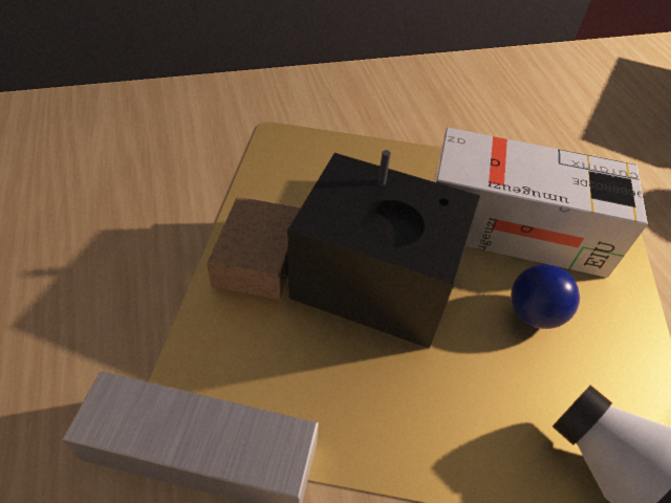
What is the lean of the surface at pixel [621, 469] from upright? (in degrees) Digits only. 31
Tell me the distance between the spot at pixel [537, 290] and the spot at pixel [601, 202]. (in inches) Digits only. 3
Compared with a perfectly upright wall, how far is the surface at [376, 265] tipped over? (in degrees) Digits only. 0
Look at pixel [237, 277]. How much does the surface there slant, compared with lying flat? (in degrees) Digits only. 90
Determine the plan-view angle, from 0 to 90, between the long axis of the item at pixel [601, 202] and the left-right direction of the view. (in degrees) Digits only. 14
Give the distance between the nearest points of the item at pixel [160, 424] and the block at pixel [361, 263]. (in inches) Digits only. 3
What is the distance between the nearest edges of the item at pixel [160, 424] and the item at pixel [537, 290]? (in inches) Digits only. 6
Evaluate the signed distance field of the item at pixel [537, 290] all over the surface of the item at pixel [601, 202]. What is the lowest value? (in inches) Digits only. 1
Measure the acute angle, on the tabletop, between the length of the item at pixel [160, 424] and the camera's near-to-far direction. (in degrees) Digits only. 81
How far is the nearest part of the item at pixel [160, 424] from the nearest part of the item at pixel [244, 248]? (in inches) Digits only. 3
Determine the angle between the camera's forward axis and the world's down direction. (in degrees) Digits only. 40
